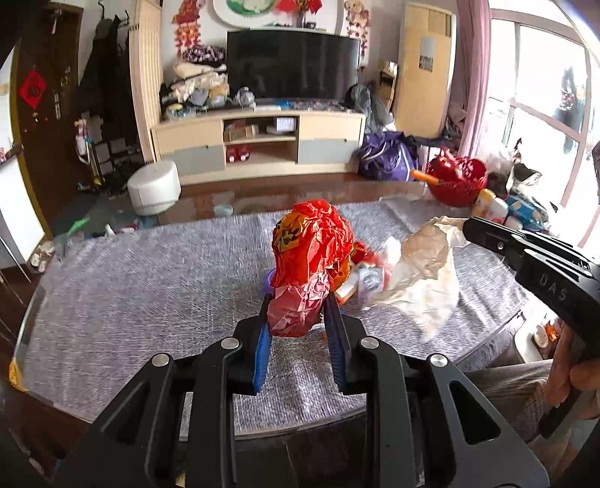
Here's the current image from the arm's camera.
Input: how far behind point column 140, row 178, depth-wise, is point column 248, row 61?
Output: 0.29m
Input: Estimate depth: point column 268, row 57.
Output: 1.35m
Input: Which is farther away in this picture, point column 182, row 234 or point column 208, row 126?
Output: point column 208, row 126
Input: Given point column 332, row 161 and point column 273, row 379, return the one farther from the camera.
Output: point column 332, row 161
